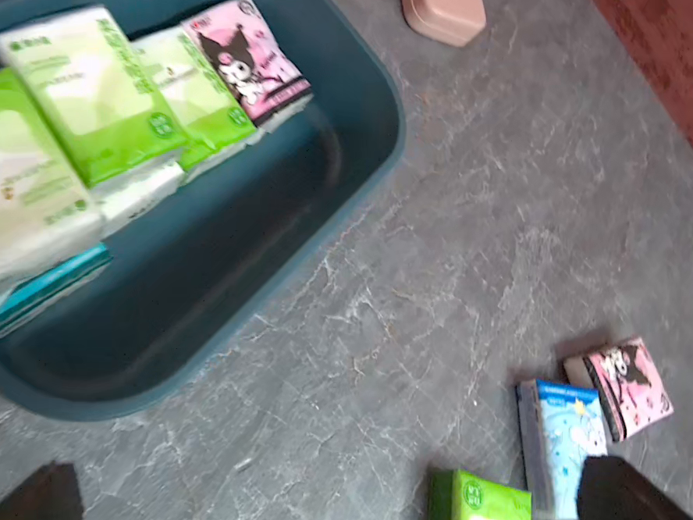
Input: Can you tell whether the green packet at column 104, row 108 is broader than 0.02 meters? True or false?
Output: True
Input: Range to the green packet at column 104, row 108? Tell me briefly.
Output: The distance between the lens and the green packet at column 104, row 108 is 0.231 meters.
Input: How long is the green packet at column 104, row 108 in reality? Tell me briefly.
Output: In real life, the green packet at column 104, row 108 is about 0.075 meters long.
